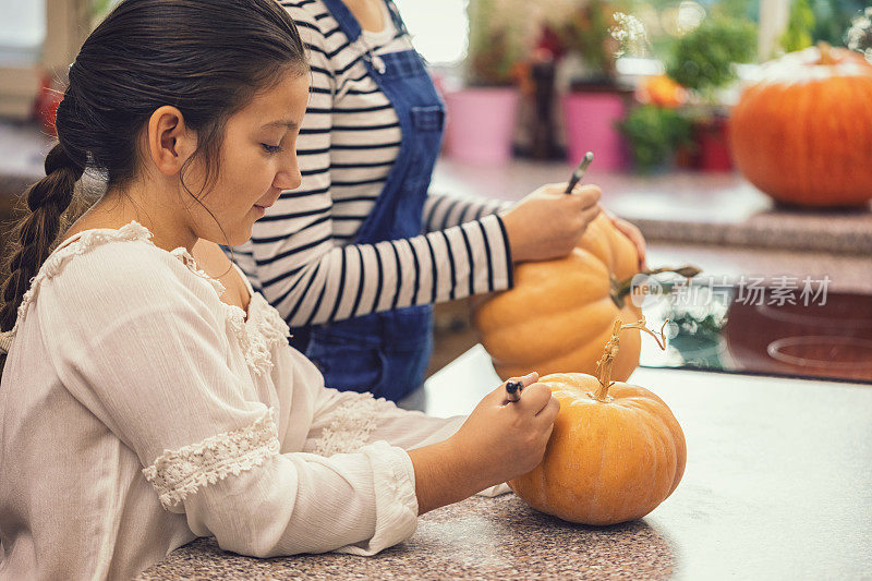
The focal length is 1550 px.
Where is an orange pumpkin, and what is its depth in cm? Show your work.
Location: (566, 310)
Edges: (492, 358), (638, 257)
Size in the image = √((638 − 492)² + (358 − 257)²) = 178 px
Real size ≈ 19.0 cm
Depth = focal length × real size / size in the image = 1550 × 19.0 / 178 = 165.4 cm
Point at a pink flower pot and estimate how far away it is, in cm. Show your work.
Location: (595, 128)
Edges: (583, 93), (609, 169)
Size in the image = √((609 − 583)² + (169 − 93)²) = 80 px
Real size ≈ 16.4 cm
Depth = focal length × real size / size in the image = 1550 × 16.4 / 80 = 317.7 cm
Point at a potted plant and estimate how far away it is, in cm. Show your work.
Location: (709, 76)
Edges: (704, 169), (716, 12)
Size in the image = √((716 − 704)² + (169 − 12)²) = 157 px
Real size ≈ 30.7 cm
Depth = focal length × real size / size in the image = 1550 × 30.7 / 157 = 303.1 cm
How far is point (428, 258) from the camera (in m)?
1.655
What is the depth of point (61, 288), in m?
1.234
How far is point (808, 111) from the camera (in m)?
2.530
